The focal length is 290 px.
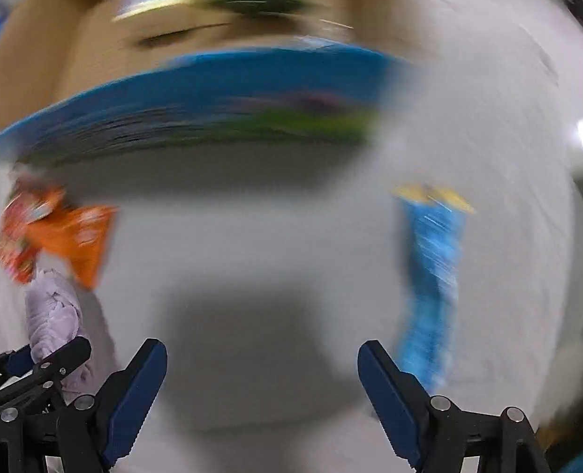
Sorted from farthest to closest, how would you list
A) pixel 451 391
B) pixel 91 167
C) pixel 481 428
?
pixel 91 167
pixel 451 391
pixel 481 428

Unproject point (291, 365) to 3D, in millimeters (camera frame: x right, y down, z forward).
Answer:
(1, 74, 156)

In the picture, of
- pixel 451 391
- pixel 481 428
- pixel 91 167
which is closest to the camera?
pixel 481 428

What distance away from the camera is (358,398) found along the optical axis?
0.151 metres

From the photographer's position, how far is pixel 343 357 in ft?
0.504

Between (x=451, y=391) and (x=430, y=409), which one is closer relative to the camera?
(x=430, y=409)

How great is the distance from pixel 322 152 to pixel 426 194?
0.209 ft

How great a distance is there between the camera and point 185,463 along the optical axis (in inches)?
6.11

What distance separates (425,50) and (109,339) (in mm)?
306

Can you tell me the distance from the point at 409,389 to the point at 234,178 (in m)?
0.141

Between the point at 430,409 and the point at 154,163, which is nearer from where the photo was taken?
the point at 430,409

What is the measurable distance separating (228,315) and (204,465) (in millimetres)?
122

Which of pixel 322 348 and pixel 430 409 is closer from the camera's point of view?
pixel 430 409

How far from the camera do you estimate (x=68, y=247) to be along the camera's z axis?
175 mm

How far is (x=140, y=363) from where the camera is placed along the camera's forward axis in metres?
0.082

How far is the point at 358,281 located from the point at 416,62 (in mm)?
149

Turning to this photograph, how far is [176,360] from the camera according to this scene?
0.530ft

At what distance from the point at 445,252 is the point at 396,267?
3.2 centimetres

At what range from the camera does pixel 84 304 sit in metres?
0.176

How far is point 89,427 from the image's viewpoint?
1.98 inches

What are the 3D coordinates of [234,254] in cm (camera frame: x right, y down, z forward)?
(-3.2, 1.0, 16.2)

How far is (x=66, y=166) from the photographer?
18.8 centimetres

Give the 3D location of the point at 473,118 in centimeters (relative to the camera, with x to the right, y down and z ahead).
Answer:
(11.7, -7.7, 14.8)
